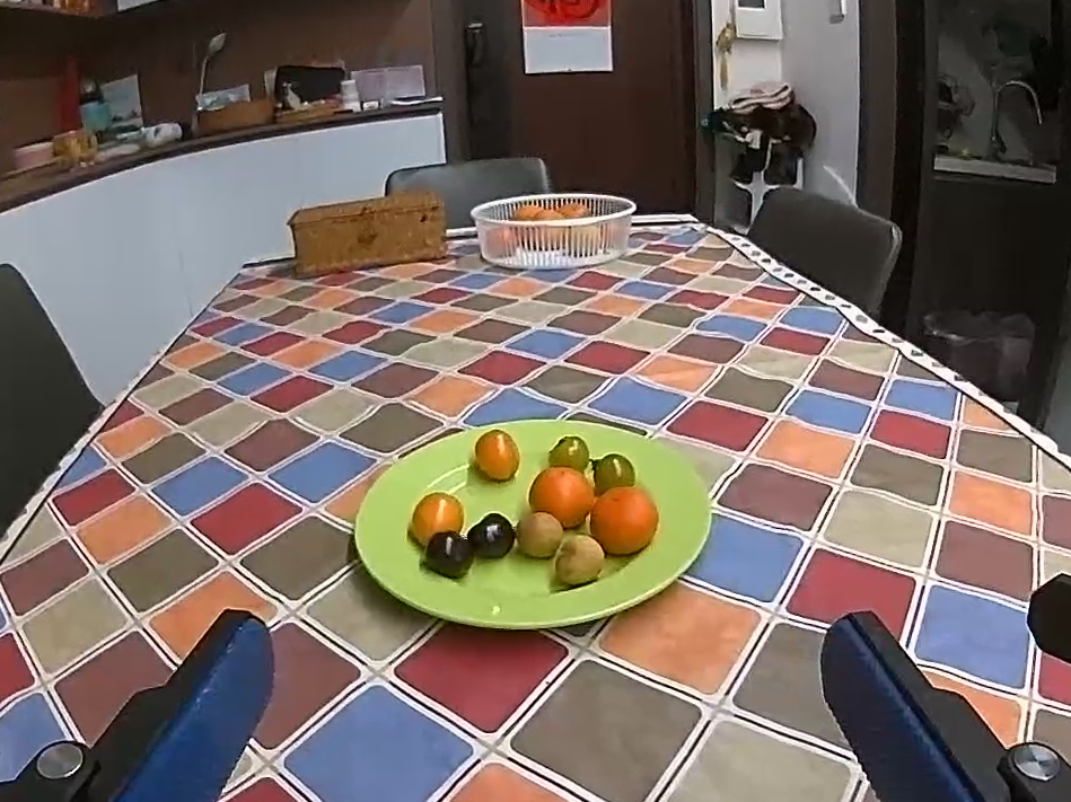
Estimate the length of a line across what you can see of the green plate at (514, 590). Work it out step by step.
Actual size ~ 21.6 cm
Opposite edges: (356, 524), (709, 524)
Size in the image = 709 - 356 = 353 px
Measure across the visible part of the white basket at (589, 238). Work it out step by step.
Actual size ~ 23.3 cm
Opposite edges: (477, 231), (630, 231)
Size in the image = 630 - 477 = 153 px
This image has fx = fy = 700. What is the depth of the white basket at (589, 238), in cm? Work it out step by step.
Depth = focal length * actual size / size in the image = 700 * 23.3 / 153 = 106.6 cm
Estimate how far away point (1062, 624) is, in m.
0.119
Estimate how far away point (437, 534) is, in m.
0.393
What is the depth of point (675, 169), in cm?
257.5
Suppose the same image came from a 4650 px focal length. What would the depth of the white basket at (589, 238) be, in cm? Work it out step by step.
Depth = focal length * actual size / size in the image = 4650 * 23.3 / 153 = 708.1 cm
